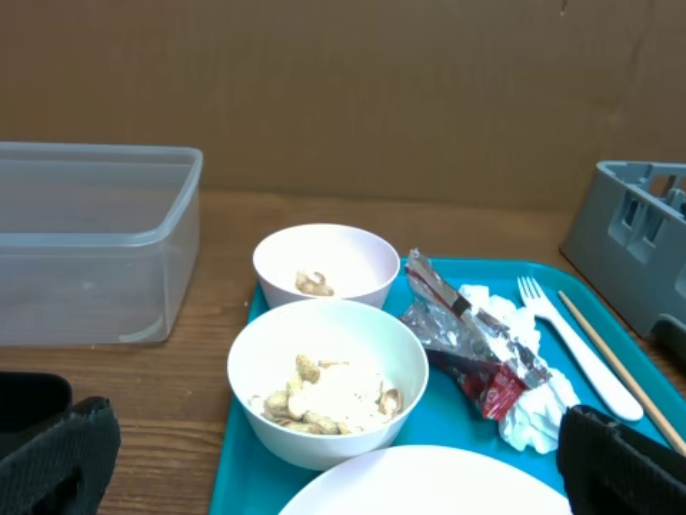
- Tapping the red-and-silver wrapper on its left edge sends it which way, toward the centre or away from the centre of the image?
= away from the centre
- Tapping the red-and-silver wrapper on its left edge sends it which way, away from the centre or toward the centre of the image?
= away from the centre
